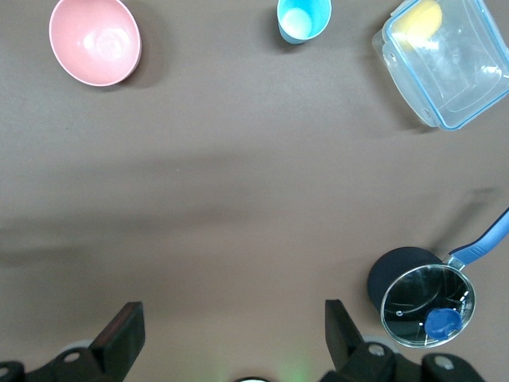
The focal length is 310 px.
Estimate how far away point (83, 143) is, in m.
0.551
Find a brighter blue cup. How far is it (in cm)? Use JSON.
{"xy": [303, 19], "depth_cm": 51.0}
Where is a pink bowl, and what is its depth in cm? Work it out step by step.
Pixel: (94, 33)
Opposite edges: (51, 42), (140, 42)
Size in pixels = 140 − 51 = 89 px
Physical size ≈ 13.3 cm
Depth = focal length × physical size / size in pixels = 310 × 13.3 / 89 = 46.3 cm
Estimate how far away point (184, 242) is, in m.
0.600
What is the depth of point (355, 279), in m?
0.628
